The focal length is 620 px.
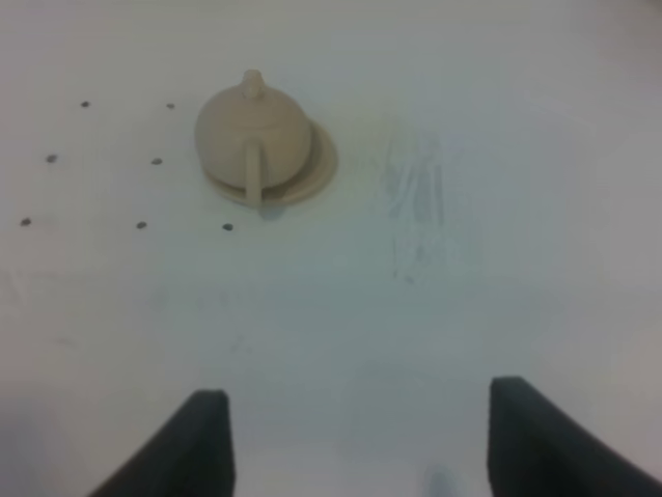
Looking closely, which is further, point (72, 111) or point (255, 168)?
point (72, 111)

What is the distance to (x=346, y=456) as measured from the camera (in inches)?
14.28

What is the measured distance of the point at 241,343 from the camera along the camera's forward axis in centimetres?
41.1

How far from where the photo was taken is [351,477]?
0.355 m

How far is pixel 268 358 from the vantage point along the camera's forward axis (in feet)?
1.325

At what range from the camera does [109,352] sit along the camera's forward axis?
0.409m

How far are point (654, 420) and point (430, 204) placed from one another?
0.398 meters

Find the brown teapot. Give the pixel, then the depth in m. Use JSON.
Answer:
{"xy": [253, 132], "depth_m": 0.451}

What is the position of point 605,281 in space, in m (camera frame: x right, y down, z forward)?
(0.191, 0.023, 0.440)

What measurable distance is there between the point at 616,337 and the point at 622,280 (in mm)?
49

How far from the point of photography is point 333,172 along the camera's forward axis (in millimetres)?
511

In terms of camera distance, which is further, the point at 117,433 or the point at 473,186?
the point at 473,186

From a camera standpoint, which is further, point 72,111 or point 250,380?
point 72,111

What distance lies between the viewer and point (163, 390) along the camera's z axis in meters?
0.390

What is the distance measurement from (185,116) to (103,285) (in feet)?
0.612

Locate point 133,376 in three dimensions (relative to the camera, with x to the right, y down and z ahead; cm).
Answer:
(-12.5, 8.1, 39.8)

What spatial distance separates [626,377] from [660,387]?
2.1 cm

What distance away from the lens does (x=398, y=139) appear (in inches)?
21.19
